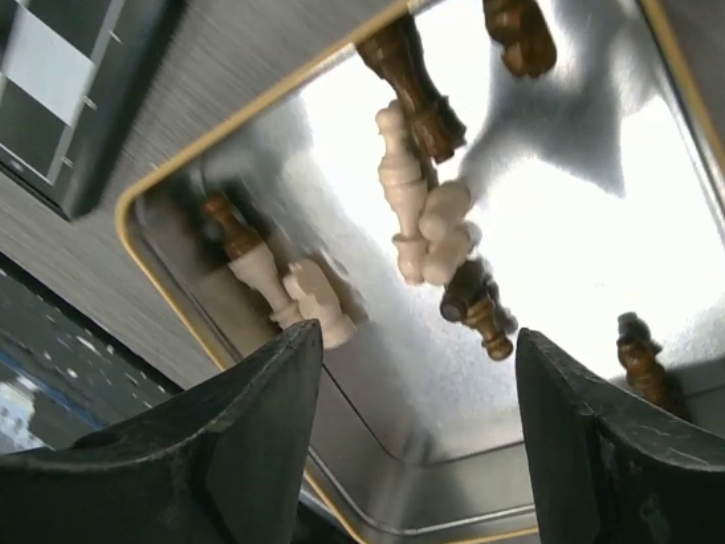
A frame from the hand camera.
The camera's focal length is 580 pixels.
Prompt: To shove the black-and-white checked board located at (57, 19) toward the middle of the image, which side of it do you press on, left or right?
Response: left

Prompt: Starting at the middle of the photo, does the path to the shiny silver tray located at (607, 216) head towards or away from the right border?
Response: towards

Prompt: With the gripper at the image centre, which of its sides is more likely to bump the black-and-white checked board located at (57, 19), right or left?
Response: left

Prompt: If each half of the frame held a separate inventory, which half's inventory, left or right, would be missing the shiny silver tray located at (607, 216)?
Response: left

